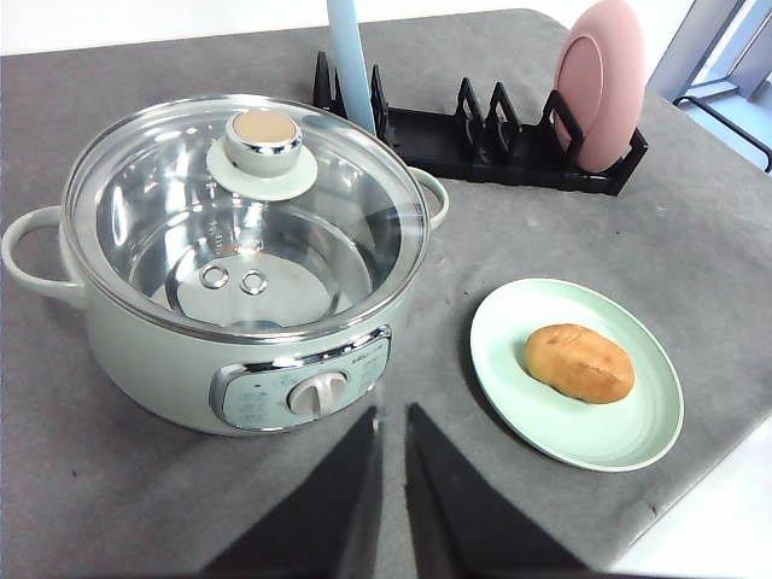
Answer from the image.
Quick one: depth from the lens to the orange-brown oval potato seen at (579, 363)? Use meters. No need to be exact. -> 0.48
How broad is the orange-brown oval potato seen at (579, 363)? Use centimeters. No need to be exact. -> 6
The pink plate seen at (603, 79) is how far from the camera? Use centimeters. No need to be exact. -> 61
